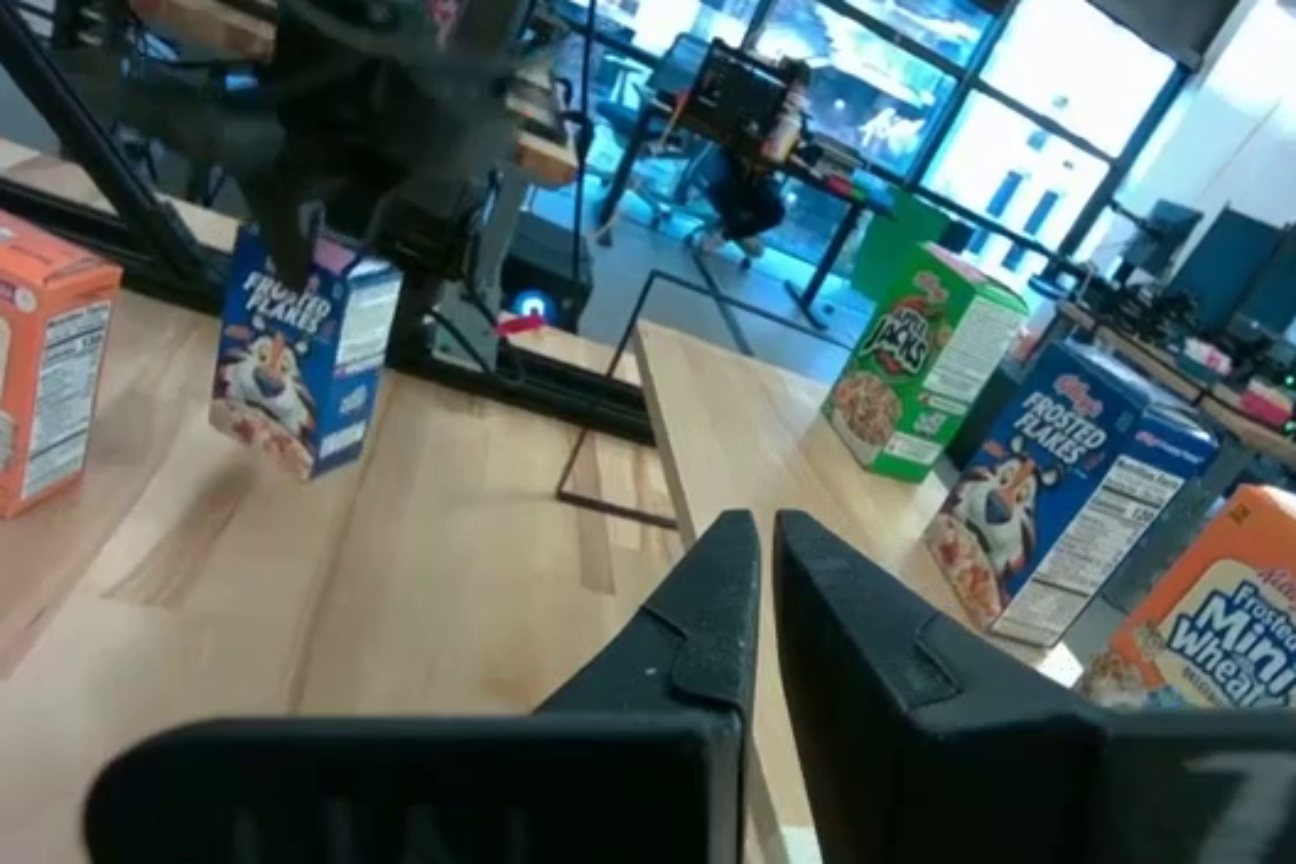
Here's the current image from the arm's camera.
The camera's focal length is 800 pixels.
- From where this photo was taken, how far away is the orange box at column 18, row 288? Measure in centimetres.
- Maybe 31.9 cm.
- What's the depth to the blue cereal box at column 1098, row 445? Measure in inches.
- Depth: 12.9 in.
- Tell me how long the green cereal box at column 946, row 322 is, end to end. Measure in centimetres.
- Around 12.4 cm long.
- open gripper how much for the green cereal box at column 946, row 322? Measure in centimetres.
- About 7.6 cm across.
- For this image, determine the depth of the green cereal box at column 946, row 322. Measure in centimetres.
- That's 42.8 cm.
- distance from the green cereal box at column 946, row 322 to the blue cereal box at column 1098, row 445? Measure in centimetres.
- Looks like 12.3 cm.
